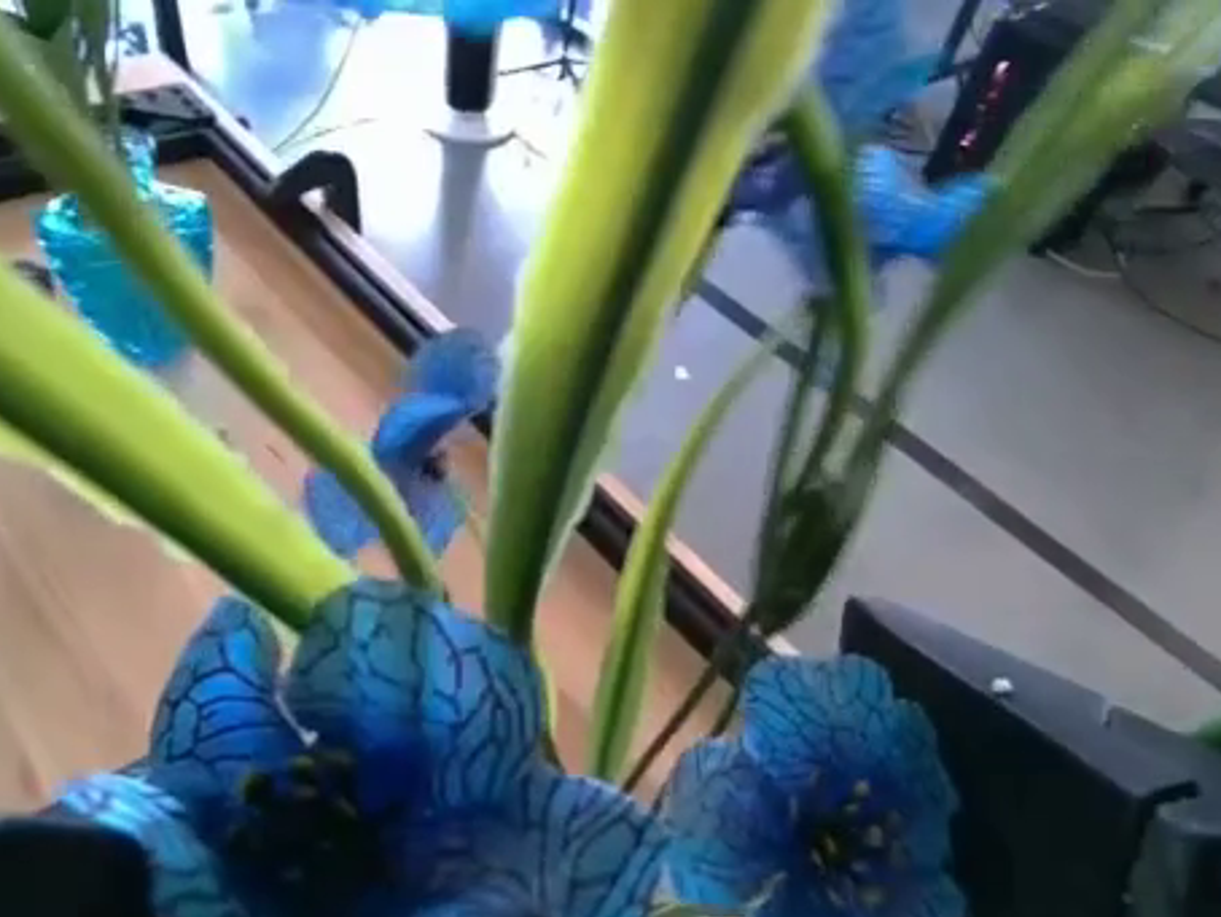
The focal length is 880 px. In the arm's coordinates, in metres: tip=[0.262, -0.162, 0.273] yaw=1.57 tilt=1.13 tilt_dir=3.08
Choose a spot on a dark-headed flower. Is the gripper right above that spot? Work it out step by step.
Dark-headed flower: at (810, 805)
Spot straight below the gripper: below the picture
Error right in the picture ≈ 0.012 m
Error up in the picture ≈ -0.026 m (measured in the arm's xy plane; from this camera angle, the point appears above the landing spot)
Picture right, in the arm's axes = (cos(yaw), sin(yaw)) = (cos(1.57), sin(1.57)) = (0.001, 1.000)
Picture up, in the arm's axes = (-sin(yaw), cos(yaw)) = (-1.000, 0.001)
Move = error right × picture right + error up × picture up = 0.012 × (0.001, 1.000) + (-0.026) × (-1.000, 0.001) = (0.026, 0.012) m
New position = tip + move = (0.262, -0.162) + (0.026, 0.012) = (0.288, -0.150) m
Distance to move = √(0.026² + 0.012²) = 0.029 m
Lined up (within 0.02 m)? 0.029 ≥ 0.02, so no
